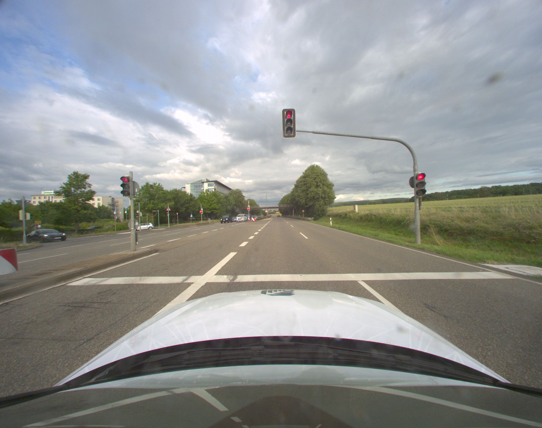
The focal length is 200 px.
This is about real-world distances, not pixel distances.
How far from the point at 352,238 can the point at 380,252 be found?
4389mm

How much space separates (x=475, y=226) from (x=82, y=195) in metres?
59.8

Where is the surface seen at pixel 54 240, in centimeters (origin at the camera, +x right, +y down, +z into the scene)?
(-2395, 293, 2204)

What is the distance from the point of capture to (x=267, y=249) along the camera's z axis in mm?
8769

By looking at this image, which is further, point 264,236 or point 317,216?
point 317,216

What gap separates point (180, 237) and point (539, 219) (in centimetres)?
1990

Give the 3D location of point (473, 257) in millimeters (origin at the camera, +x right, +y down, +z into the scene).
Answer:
(6384, 1425, 6507)

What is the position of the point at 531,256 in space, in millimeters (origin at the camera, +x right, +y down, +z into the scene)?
(7780, 1326, 6159)

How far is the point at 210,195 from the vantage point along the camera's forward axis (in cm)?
7859

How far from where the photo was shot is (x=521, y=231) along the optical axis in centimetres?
852

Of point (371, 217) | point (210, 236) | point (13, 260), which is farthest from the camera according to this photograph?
point (371, 217)

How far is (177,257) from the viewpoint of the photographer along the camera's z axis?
24.3 feet

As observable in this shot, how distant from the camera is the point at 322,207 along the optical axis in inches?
1807

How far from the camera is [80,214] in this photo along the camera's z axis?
4169cm

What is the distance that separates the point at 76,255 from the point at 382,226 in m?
21.8

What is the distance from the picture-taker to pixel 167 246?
1038 cm

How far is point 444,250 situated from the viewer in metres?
7.52

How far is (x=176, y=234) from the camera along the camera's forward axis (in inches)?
761

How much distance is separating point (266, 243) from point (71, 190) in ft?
175

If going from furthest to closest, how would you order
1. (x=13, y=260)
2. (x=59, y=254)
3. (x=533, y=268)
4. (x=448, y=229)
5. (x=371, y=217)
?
(x=371, y=217) > (x=448, y=229) > (x=59, y=254) > (x=533, y=268) > (x=13, y=260)

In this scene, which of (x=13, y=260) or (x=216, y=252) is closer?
(x=13, y=260)

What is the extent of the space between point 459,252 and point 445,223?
6.42 m

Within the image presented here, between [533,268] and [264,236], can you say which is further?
[264,236]
